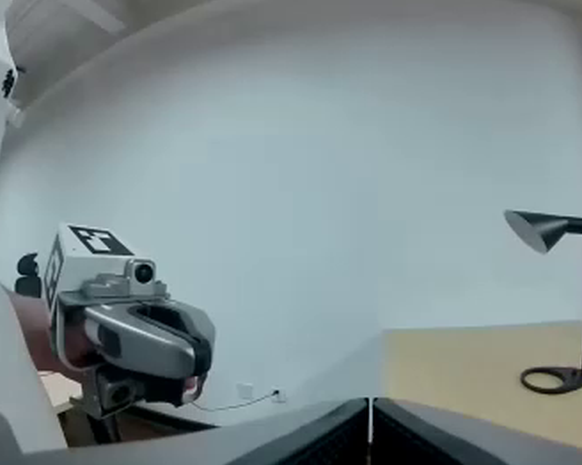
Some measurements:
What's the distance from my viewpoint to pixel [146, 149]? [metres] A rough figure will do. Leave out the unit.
1.6
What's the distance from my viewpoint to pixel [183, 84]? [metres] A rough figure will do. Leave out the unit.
1.6
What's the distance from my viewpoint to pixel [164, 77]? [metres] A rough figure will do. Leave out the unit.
1.6
